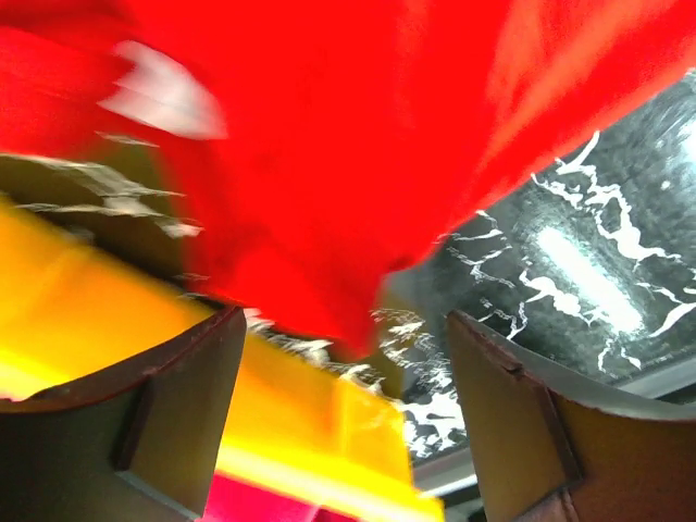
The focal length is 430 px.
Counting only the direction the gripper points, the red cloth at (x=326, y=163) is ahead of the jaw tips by 29 mm.
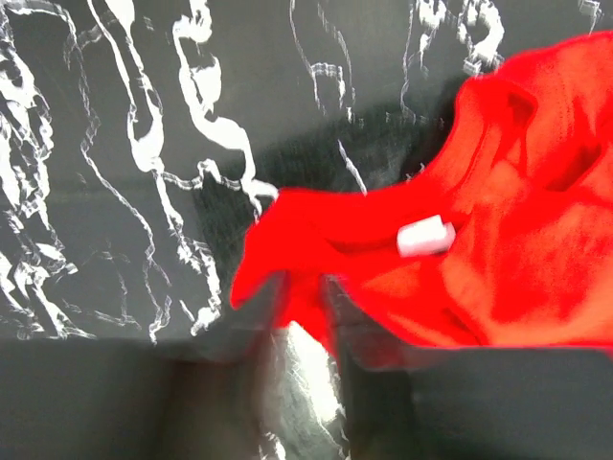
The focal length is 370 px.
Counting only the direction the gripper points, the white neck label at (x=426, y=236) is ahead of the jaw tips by 26 mm.
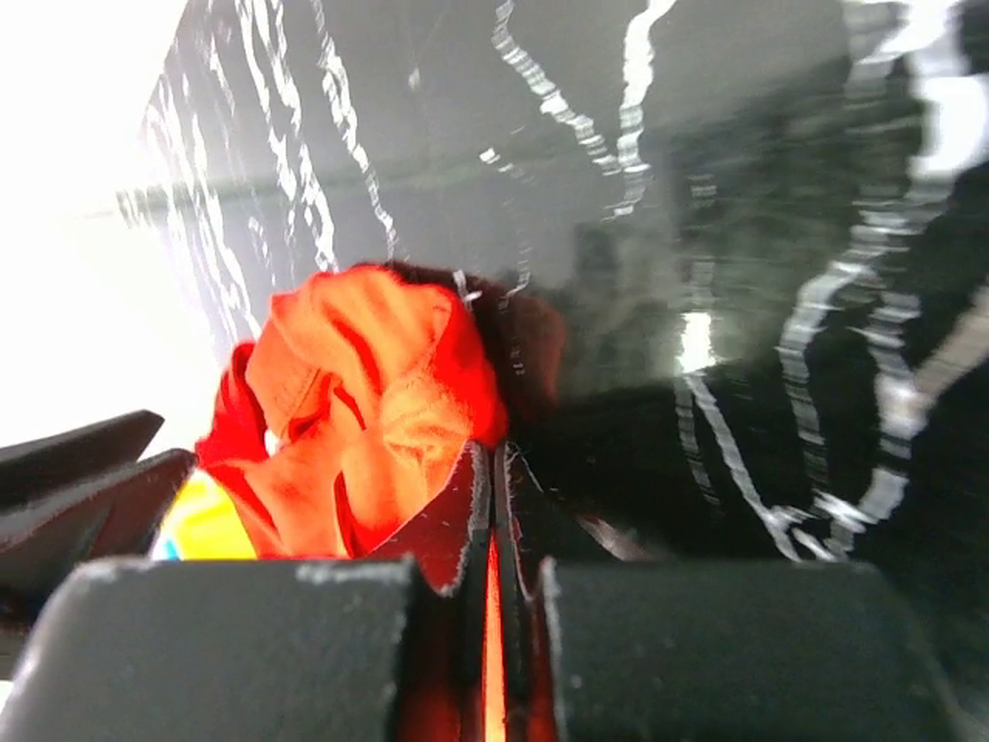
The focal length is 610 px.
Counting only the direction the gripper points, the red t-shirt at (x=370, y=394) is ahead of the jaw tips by 22 mm.
